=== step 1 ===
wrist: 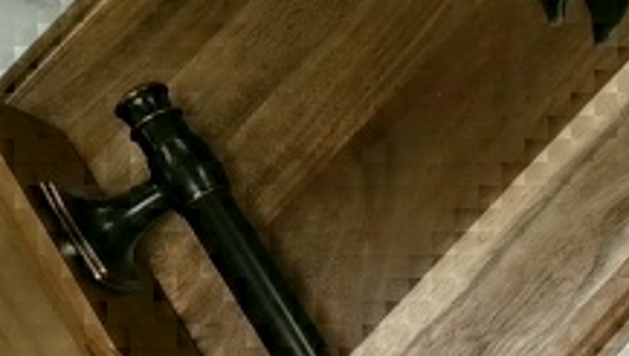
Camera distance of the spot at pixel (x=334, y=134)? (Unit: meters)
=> 0.445 meters.
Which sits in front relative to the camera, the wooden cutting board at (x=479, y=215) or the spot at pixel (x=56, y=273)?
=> The spot at pixel (x=56, y=273).
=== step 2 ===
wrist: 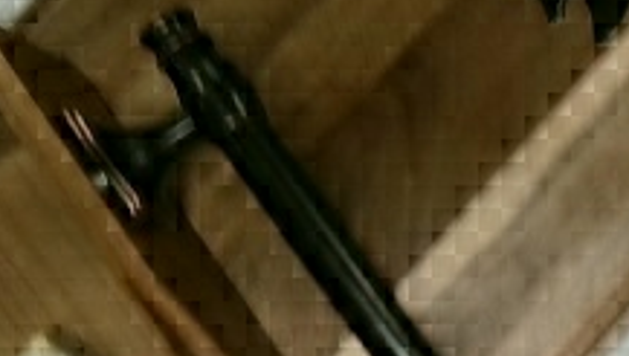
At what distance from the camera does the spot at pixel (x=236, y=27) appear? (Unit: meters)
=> 0.431 meters.
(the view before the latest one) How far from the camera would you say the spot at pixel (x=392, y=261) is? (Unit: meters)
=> 0.432 meters.
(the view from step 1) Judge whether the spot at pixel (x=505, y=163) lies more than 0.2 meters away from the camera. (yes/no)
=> Yes.
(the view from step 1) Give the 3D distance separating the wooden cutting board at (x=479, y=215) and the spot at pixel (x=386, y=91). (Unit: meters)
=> 0.077 meters.
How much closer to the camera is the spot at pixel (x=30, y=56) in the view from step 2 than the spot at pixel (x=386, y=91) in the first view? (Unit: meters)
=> 0.076 meters.
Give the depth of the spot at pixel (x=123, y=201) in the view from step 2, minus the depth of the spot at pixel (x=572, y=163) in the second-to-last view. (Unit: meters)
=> -0.088 meters.
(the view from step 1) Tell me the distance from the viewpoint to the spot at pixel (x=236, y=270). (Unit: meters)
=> 0.374 meters.
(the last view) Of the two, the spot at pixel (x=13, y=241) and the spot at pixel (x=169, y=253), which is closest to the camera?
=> The spot at pixel (x=169, y=253).
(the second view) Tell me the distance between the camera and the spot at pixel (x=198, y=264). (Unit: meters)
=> 0.384 meters.
